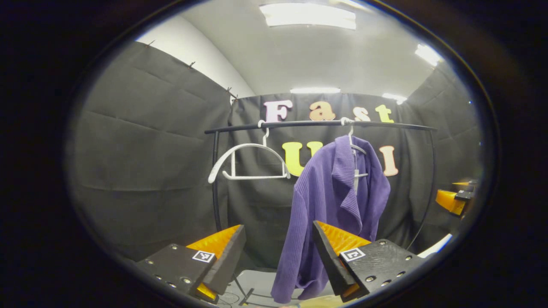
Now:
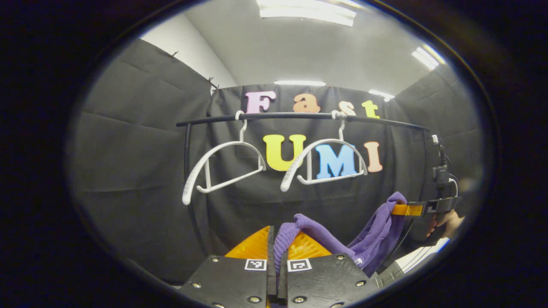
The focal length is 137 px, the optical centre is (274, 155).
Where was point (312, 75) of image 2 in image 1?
[326, 82]
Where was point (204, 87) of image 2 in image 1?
[224, 96]
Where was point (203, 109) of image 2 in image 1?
[225, 118]
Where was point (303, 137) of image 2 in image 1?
[320, 144]
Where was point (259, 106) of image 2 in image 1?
[277, 115]
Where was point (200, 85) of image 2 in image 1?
[219, 95]
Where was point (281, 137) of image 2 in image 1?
[299, 145]
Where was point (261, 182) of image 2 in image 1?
[281, 187]
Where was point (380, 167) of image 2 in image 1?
[396, 171]
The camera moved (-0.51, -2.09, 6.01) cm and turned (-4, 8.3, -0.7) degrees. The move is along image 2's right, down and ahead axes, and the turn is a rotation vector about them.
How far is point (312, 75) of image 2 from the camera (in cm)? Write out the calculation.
Same point in image 1: (326, 82)
Lens distortion: too large to triangulate
Depth ≈ 235.7 cm
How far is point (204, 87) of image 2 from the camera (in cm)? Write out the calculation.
Same point in image 1: (224, 96)
Lens distortion: too large to triangulate
Depth ≈ 106.8 cm
